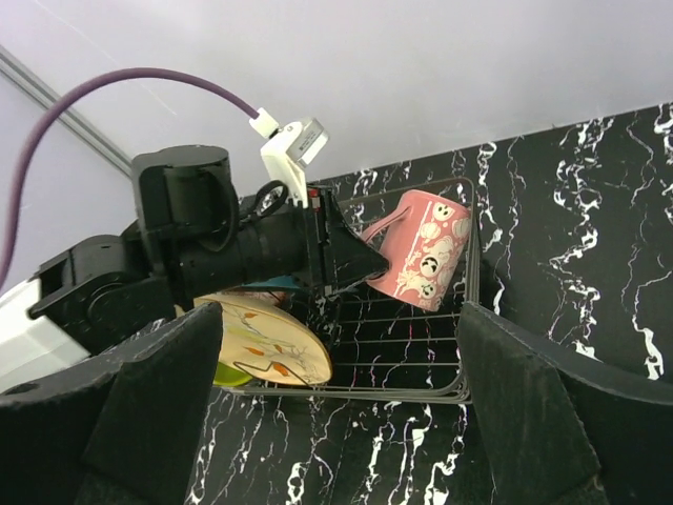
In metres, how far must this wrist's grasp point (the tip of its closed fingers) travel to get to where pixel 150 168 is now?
0.198

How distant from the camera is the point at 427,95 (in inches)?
23.81

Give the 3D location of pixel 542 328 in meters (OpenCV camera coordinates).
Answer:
(0.219, 0.078, 0.445)

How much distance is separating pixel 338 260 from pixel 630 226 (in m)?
0.338

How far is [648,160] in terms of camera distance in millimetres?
493

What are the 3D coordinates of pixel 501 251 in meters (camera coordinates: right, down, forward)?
(0.205, -0.006, 0.525)

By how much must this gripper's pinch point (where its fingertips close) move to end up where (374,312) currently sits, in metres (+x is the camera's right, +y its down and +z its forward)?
(0.049, 0.058, 0.420)

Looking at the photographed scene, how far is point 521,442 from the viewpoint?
0.311ft

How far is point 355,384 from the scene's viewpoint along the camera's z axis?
520 mm

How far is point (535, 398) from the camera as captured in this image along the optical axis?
88 mm

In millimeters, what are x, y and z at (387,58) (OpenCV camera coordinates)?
(65, -276, 570)

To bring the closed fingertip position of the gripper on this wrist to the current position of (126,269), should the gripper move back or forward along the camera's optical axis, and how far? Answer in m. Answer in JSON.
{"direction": "forward", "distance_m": 0.138}

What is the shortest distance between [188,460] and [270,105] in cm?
65.7

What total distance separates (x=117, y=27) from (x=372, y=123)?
1.382ft

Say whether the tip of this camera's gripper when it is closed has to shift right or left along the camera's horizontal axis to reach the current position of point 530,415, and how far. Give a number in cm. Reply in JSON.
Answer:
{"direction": "right", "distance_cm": 4.4}

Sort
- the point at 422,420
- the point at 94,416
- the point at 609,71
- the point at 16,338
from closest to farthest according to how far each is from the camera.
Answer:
the point at 94,416 < the point at 16,338 < the point at 422,420 < the point at 609,71

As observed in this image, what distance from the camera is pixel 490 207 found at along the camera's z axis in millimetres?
572

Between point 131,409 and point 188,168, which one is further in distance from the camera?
point 188,168

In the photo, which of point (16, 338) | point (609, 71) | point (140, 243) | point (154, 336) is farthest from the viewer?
point (609, 71)

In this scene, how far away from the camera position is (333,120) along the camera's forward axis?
2.250 feet

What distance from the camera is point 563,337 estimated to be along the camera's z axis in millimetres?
429

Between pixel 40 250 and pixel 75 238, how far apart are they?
0.067m

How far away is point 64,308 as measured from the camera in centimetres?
27.2

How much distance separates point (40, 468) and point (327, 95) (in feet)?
2.139

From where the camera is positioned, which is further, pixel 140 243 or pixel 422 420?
pixel 422 420

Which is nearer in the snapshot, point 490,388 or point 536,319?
point 490,388

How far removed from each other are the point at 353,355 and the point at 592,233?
32.6cm
